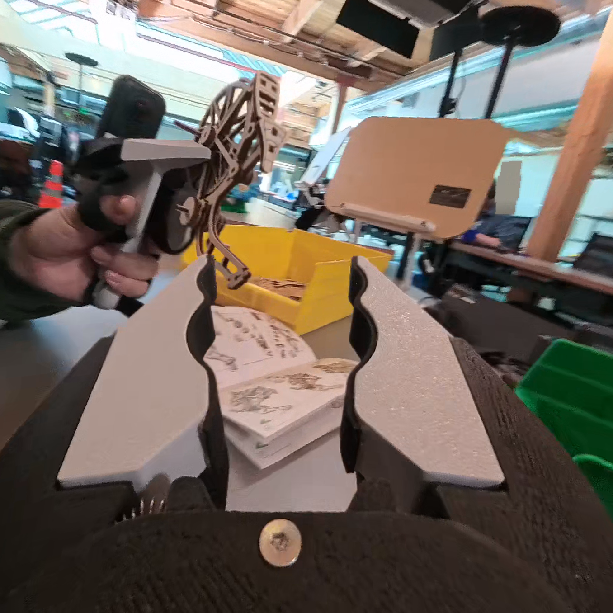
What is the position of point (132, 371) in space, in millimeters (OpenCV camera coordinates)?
(-40, 15, 81)

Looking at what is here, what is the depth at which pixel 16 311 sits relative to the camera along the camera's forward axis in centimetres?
28.5

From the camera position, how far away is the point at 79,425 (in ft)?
0.226

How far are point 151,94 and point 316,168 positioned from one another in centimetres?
99.6

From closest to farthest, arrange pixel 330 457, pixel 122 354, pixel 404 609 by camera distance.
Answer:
pixel 404 609
pixel 122 354
pixel 330 457

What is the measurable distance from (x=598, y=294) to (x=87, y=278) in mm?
1970

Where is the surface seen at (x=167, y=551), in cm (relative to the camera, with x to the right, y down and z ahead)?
(-1.9, 3.3, 5.0)

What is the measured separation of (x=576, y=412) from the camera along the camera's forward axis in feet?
1.029

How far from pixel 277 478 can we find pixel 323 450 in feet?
0.156

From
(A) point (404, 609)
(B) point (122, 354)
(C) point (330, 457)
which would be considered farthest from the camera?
(C) point (330, 457)

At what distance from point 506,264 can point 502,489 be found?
2365mm

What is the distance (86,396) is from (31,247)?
24.2cm

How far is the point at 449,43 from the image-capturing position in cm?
88.4

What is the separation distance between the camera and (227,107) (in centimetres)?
18.6

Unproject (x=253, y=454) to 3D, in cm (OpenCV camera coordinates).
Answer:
(-3.7, 9.9, 24.8)

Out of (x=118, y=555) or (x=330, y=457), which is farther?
(x=330, y=457)

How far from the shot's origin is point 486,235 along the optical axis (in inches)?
126.01

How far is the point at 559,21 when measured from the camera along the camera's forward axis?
1.758m

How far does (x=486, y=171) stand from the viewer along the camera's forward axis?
671 mm

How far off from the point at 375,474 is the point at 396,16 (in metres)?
1.147

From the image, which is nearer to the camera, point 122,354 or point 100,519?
point 100,519

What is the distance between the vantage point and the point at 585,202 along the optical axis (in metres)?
4.413
